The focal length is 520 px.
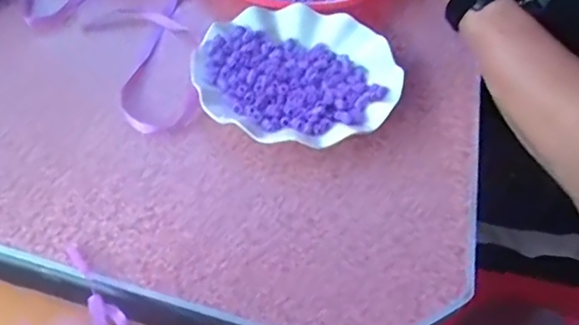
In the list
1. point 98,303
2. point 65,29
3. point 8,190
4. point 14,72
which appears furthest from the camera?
point 65,29

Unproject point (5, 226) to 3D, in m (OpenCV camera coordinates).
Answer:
(-0.207, 0.047, 0.364)

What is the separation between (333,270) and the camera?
0.367 meters

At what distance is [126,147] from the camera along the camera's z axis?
424 millimetres

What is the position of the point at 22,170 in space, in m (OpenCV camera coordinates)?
(-0.213, 0.006, 0.403)

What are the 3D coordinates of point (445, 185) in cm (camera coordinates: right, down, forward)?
(12.5, 1.9, 43.4)

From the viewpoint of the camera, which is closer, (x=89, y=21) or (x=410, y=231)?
(x=410, y=231)

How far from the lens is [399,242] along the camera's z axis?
39.0 centimetres

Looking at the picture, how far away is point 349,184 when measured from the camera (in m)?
0.419

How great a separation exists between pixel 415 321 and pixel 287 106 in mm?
198

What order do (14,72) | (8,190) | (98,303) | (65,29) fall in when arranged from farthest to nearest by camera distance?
(65,29), (14,72), (8,190), (98,303)

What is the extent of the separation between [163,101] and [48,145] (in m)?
0.104

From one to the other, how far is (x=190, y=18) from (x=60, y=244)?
0.938ft

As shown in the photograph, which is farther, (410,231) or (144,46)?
(144,46)

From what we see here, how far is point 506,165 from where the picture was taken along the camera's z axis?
0.523 metres

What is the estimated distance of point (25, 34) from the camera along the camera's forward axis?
0.510 metres

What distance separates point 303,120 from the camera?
434 mm

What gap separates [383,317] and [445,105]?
9.08 inches

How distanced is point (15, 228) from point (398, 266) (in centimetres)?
27.7

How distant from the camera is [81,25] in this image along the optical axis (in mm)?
529

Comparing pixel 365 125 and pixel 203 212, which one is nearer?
pixel 203 212

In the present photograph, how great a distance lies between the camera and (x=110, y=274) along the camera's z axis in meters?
0.346

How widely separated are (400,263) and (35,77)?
35.7 cm
